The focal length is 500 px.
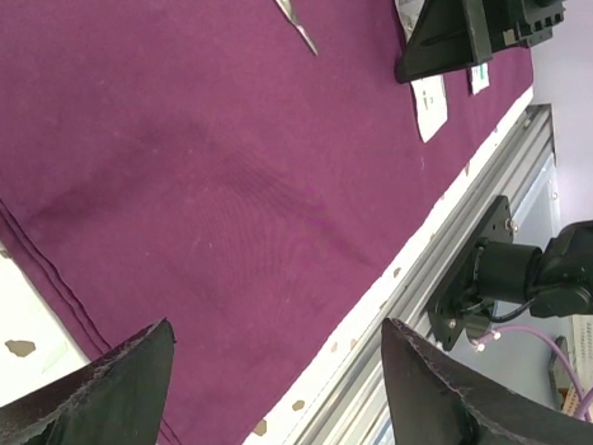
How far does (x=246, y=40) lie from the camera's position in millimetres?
282

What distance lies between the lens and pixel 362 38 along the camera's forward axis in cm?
36.1

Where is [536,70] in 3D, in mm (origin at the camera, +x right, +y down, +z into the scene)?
(320, -202, 657)

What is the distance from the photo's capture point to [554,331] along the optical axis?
0.76 meters

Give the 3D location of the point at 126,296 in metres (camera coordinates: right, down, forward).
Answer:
(-0.082, 0.036, 0.238)

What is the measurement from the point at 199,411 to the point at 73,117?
0.555 feet

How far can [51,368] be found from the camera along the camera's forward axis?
0.720 feet

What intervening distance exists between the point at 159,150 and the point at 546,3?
10.51 inches

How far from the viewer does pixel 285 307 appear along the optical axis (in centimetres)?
32.3

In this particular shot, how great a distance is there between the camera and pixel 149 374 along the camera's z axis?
0.12 m

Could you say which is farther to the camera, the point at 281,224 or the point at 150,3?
the point at 281,224

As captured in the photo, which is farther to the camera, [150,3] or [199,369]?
[199,369]

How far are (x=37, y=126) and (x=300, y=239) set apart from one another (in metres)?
0.17

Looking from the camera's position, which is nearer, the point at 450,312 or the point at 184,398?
the point at 184,398

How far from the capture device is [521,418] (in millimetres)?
74

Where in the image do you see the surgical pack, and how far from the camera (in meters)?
(431, 107), 0.440 meters

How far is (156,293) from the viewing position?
25.1cm

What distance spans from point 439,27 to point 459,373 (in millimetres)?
308
